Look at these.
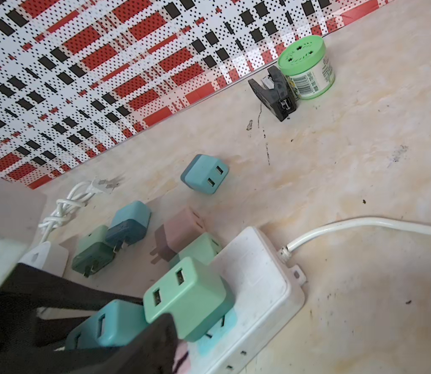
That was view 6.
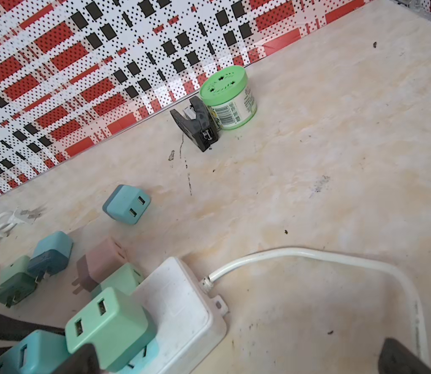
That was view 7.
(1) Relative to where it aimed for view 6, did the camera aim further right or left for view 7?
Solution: Right
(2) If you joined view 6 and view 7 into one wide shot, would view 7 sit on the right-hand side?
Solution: Yes
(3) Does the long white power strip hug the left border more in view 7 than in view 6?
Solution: Yes
